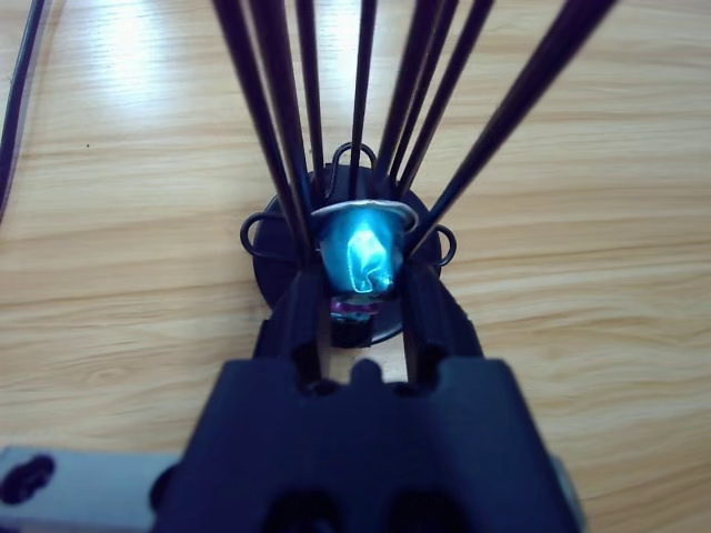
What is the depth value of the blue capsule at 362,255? Approx. 10.1 cm.
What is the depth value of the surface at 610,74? Approx. 25.1 cm.
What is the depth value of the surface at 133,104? Approx. 20.8 cm.
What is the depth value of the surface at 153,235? Approx. 19.2 cm.
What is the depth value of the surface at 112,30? Approx. 21.7 cm.
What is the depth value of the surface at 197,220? Approx. 19.7 cm.
